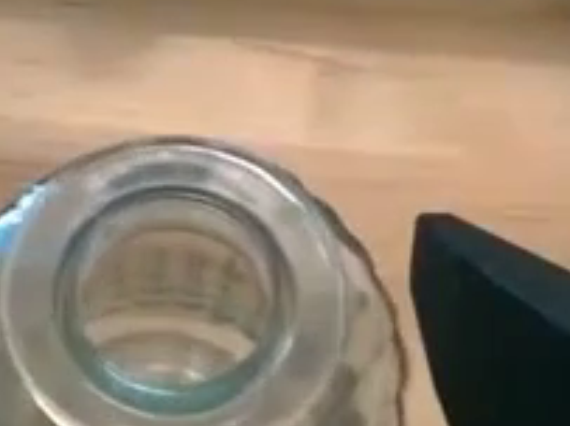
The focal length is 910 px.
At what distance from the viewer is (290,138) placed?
216 mm

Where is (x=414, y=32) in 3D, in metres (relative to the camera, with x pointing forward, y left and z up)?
(0.233, -0.031, 0.045)

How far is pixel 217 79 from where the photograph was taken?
22.0 cm

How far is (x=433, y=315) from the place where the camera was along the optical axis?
106 mm

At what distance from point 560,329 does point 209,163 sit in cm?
4.8

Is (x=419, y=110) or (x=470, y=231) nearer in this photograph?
(x=470, y=231)

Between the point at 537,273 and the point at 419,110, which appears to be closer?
the point at 537,273

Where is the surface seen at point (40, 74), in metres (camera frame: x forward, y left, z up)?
(0.214, 0.059, 0.033)

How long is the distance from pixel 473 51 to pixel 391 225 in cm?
5.3

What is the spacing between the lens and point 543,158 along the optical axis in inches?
8.78

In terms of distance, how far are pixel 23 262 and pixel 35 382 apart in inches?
0.55

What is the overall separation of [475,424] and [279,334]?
0.024 m

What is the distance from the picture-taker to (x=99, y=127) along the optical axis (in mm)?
210

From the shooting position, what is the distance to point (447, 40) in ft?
0.766

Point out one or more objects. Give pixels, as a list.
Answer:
- clear vase (169, 329)

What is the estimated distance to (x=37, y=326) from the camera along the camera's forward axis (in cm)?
10.4

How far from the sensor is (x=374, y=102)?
223 mm
